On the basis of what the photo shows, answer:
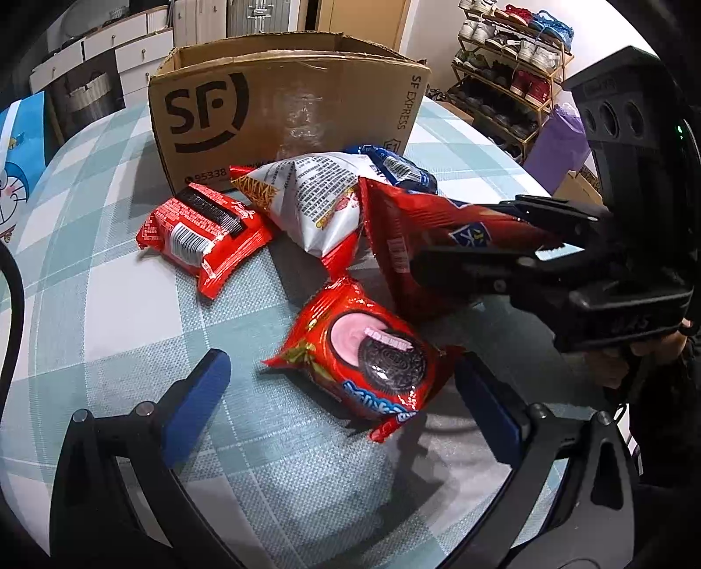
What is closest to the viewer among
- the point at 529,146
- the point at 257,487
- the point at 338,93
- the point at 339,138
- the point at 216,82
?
the point at 257,487

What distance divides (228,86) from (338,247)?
12.7 centimetres

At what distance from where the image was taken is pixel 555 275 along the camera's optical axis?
6.0cm

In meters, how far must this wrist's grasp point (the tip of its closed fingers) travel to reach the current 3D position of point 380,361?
0.032

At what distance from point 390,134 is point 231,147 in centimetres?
13.6

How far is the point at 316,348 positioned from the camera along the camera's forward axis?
10.1cm

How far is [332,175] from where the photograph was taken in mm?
134

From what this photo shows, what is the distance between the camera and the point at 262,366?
125 millimetres

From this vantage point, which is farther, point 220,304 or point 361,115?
point 361,115

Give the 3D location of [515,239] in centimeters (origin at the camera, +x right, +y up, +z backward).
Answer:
(6.3, 1.4, -8.5)

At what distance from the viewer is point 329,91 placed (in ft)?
0.522

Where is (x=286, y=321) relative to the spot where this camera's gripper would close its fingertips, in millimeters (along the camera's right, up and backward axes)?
(-31, 11, -10)

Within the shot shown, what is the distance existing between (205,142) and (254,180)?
5.8 centimetres

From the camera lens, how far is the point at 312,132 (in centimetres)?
18.5

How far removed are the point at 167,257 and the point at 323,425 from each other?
14.0cm

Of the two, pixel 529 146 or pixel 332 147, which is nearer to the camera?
pixel 332 147

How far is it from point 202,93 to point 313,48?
0.198 meters

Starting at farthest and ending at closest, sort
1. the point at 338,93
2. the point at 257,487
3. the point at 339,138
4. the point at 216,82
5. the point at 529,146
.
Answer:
1. the point at 529,146
2. the point at 339,138
3. the point at 338,93
4. the point at 216,82
5. the point at 257,487

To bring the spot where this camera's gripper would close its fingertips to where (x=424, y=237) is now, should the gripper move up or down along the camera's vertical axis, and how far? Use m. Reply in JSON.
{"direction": "up", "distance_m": 0.051}

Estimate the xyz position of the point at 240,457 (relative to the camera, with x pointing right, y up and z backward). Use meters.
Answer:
(-0.049, -0.084, -0.098)

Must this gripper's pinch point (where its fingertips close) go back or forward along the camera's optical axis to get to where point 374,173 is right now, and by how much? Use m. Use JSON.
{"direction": "forward", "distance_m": 0.025}

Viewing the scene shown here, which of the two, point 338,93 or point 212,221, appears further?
point 338,93

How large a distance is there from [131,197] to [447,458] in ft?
0.991

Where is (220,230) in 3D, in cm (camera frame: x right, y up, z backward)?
(-6.8, 2.6, -13.5)

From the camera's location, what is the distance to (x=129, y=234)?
0.154 m

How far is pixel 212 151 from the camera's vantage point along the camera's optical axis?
160mm

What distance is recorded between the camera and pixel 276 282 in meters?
0.153
